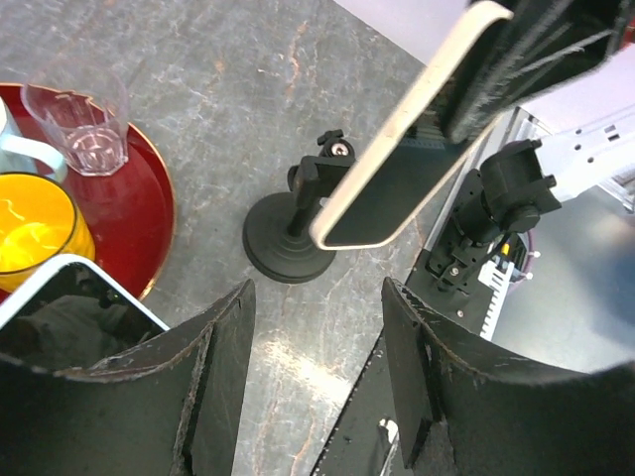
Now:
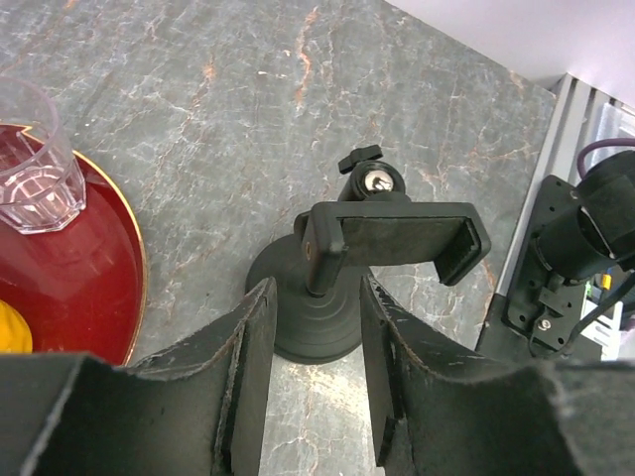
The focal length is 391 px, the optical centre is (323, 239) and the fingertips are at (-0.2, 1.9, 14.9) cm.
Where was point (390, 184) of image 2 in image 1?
[346, 152]
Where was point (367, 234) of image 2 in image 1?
[331, 177]
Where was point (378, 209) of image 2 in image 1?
[339, 161]
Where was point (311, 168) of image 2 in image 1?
[294, 147]
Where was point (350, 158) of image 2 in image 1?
[324, 136]
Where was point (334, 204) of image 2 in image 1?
[314, 157]
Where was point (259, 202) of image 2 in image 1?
[255, 169]
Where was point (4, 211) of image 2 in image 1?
[77, 155]
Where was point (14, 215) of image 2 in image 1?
[81, 159]
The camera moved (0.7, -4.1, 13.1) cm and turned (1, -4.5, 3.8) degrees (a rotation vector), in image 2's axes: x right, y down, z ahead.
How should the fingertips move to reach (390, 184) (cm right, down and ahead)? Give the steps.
Match in image 1: (346, 152)
Lens distortion: small
Without the rotation = (346, 152) rotated by (-1, 4.5, -3.8) degrees = (371, 156)
Parallax in y = 156 - 184 = -28 px
Pixels from centre = 156 - 239 = -83 px
Depth = (focal length * move down - pixels from centre * move ahead) / parallax = (391 * (-4.1) - (-83) * 13.1) / (-28) = (-1603.1 - (-1087.3)) / (-28) = -515.8 / (-28) = 18.4 cm
Right of the camera = (x - centre x) * depth / focal length = (390 - 323) * 18.4 / 391 = 3.2 cm
Down from the camera = (y - centre y) * depth / focal length = (184 - 239) * 18.4 / 391 = -2.6 cm
From the fingertips = (right, down, depth) - fingertips = (3.2, -2.6, 18.4) - (-0.2, 1.9, 14.9) = (3.4, -4.5, 3.5) cm
Between the fingers? no
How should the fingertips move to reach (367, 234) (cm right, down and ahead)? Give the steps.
Match in image 1: (331, 177)
Lens distortion: small
Without the rotation = (331, 177) rotated by (-1, 4.5, -3.8) degrees = (358, 182)
Parallax in y = 182 - 234 = -52 px
Pixels from centre = 182 - 239 = -57 px
Depth = (focal length * move down - pixels from centre * move ahead) / parallax = (391 * (-4.1) - (-57) * 13.1) / (-52) = (-1603.1 - (-746.7)) / (-52) = -856.4 / (-52) = 16.5 cm
Right of the camera = (x - centre x) * depth / focal length = (367 - 323) * 16.5 / 391 = 1.9 cm
Down from the camera = (y - centre y) * depth / focal length = (234 - 239) * 16.5 / 391 = -0.2 cm
From the fingertips = (right, down, depth) - fingertips = (1.9, -0.2, 16.5) - (-0.2, 1.9, 14.9) = (2.1, -2.1, 1.6) cm
Between the fingers? no
